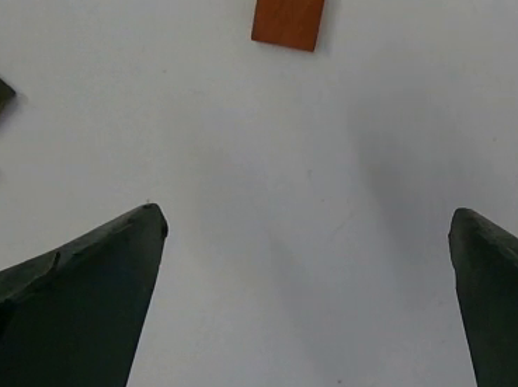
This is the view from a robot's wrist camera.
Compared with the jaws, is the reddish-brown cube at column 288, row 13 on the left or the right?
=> left
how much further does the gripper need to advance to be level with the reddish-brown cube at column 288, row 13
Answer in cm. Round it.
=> 12
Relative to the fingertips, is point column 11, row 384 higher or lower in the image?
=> lower
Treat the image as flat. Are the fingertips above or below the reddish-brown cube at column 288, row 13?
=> below
